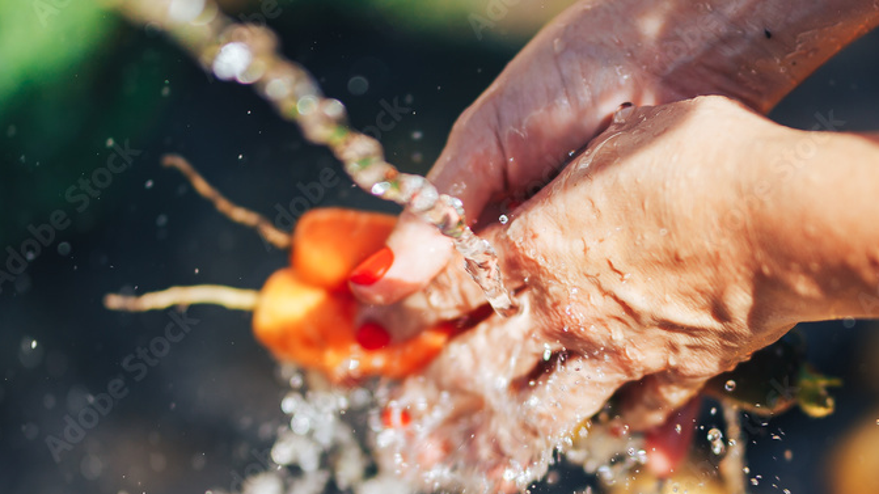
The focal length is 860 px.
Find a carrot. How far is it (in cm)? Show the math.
Position in the image: (307, 294)
Endpoints: (165, 163), (438, 351)
Size in pixels = √((438 − 165)² + (351 − 163)²) = 331 px
Real size ≈ 13.0 cm
Distance = focal length × real size / size in pixels = 860 × 13.0 / 331 = 33.8 cm
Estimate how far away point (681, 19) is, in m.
0.28
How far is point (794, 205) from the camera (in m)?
0.19
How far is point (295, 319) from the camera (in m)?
0.34
